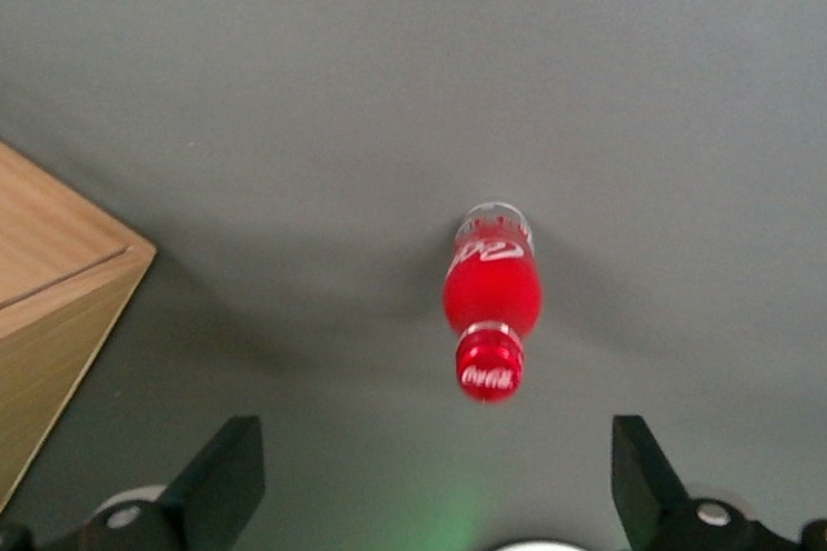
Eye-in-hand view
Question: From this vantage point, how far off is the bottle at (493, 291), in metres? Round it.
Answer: around 0.28 metres

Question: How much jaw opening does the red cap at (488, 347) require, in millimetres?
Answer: around 27 millimetres

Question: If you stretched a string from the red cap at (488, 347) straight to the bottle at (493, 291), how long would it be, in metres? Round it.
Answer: around 0.05 metres

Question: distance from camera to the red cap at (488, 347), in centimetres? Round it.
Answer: around 24 centimetres

